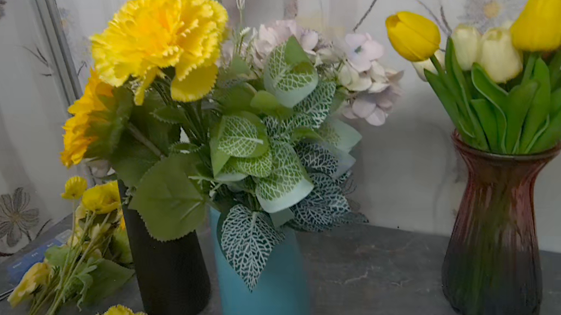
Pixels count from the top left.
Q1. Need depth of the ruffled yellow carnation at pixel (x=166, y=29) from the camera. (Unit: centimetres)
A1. 20.8 centimetres.

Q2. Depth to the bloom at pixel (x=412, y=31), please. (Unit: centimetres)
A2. 30.2 centimetres.

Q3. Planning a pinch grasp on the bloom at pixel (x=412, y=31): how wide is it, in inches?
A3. 1.6 inches.

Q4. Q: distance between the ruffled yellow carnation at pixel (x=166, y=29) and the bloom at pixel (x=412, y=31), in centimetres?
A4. 20.5 centimetres.

